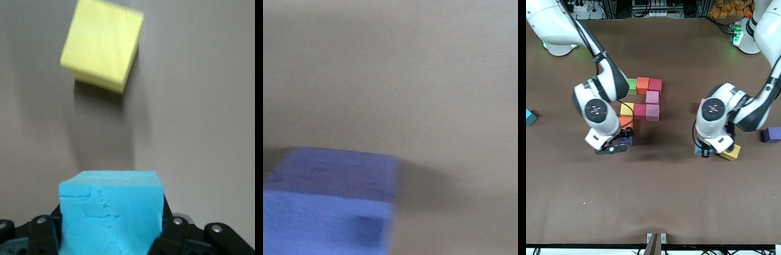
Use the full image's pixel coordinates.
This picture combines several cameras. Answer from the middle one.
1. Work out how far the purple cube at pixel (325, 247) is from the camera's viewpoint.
Maybe 208 millimetres.
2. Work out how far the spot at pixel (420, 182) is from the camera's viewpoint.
Maybe 260 millimetres.
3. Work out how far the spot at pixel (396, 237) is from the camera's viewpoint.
Maybe 270 millimetres.
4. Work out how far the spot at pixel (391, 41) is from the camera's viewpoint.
Maybe 241 millimetres.
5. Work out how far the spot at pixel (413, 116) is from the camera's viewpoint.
Maybe 251 millimetres.
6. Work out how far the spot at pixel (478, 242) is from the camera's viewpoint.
Maybe 268 millimetres.
